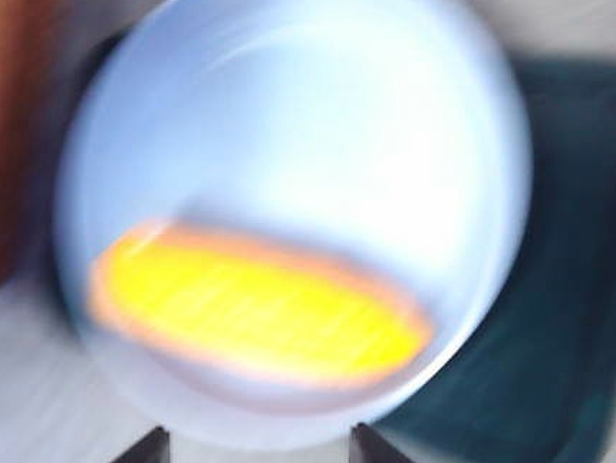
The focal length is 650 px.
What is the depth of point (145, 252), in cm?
26.5
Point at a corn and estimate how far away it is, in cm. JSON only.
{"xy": [262, 306], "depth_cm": 24.4}
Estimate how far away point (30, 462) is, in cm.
34.7
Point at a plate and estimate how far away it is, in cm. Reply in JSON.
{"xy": [319, 120], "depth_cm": 27.9}
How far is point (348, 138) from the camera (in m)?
0.273
